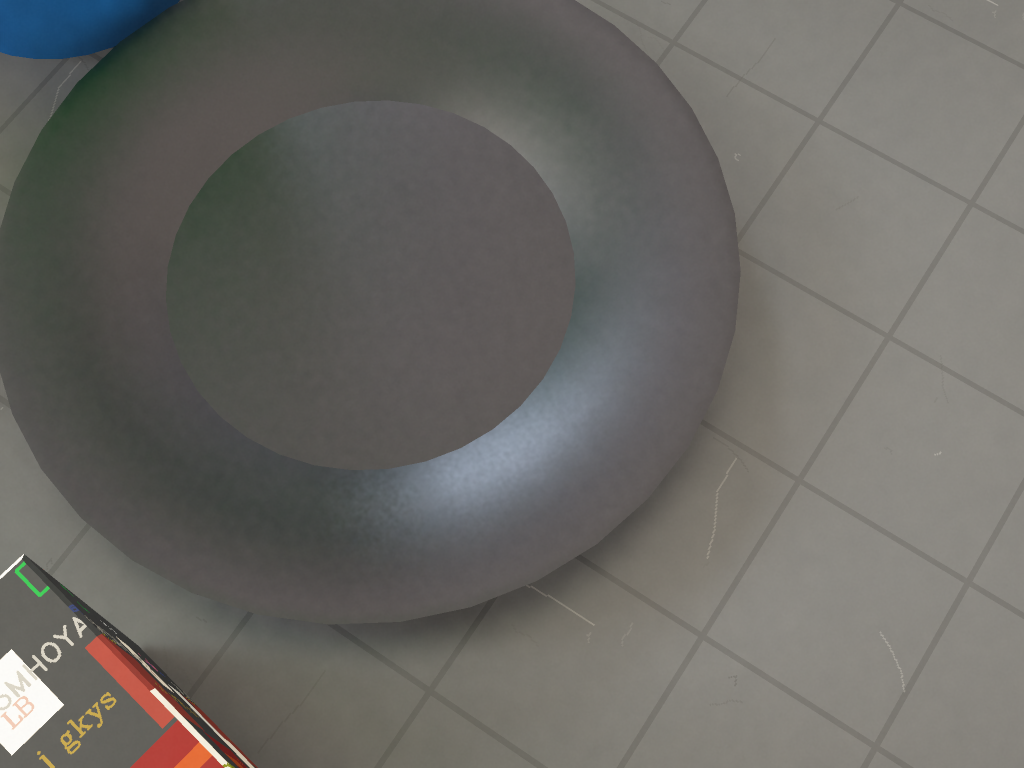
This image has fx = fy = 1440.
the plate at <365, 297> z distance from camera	339 millimetres
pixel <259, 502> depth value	314 millimetres
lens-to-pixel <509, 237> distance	344 millimetres
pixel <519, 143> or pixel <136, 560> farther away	pixel <519, 143>
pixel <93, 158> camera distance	344 millimetres
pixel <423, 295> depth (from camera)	339 millimetres
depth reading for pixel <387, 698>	308 millimetres
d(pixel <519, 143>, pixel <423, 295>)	47 millimetres
